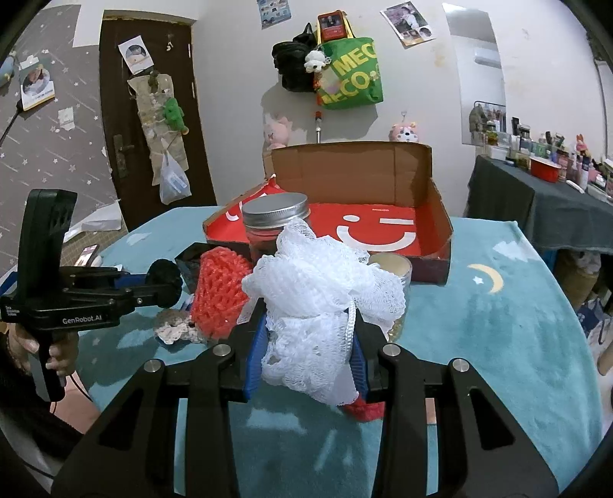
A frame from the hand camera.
1. What's the z-distance of the point at (328,131) from the camera in centimeters? A rough figure will do.
125
2. How far away does the point at (173,307) sit from the point where this was shot in centimeters? A rough figure will do.
27
3. If I'm looking through this camera, how far away is the point at (323,389) in centimeters? A rough figure will do.
9
4. From the point at (218,110), how far is the point at (349,286) in centimeters? A rough figure will do.
175
